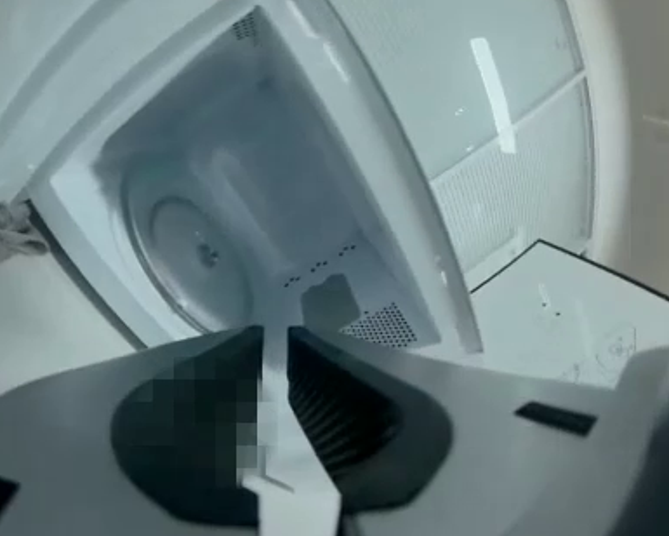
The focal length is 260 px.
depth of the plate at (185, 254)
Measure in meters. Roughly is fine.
The camera is 0.25 meters from the plate at (185, 254).
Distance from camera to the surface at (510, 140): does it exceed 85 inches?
no
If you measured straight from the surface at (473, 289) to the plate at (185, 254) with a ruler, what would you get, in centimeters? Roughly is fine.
Around 121 centimeters.
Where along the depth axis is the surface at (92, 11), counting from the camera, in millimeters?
Depth: 39 millimeters.
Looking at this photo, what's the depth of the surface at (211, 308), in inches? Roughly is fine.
It's about 10 inches away.
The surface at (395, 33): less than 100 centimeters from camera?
yes
